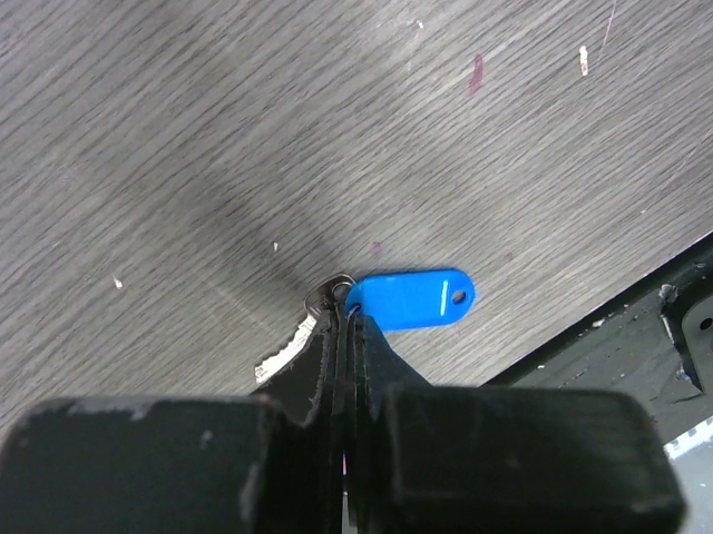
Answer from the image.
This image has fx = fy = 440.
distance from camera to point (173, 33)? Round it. 11 centimeters
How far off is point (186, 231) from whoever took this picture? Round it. 13 centimeters
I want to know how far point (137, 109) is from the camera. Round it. 11 centimeters
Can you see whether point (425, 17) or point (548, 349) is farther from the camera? point (548, 349)
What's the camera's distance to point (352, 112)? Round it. 13 centimeters
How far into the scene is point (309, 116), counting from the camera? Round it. 12 centimeters
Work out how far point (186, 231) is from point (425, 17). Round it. 9 centimeters
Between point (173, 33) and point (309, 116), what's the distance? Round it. 4 centimeters
